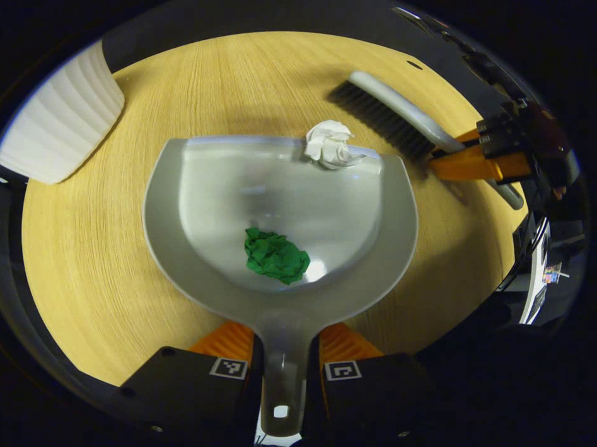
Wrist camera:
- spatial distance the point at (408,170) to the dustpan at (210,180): 212 mm.
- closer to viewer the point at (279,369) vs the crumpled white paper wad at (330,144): The point at (279,369).
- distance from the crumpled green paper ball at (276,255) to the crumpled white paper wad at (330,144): 116 mm.
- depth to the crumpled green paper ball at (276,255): 151 mm.
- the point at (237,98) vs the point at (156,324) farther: The point at (237,98).
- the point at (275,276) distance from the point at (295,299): 25 mm.
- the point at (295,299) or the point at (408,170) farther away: The point at (408,170).
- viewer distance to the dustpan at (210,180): 154 mm.
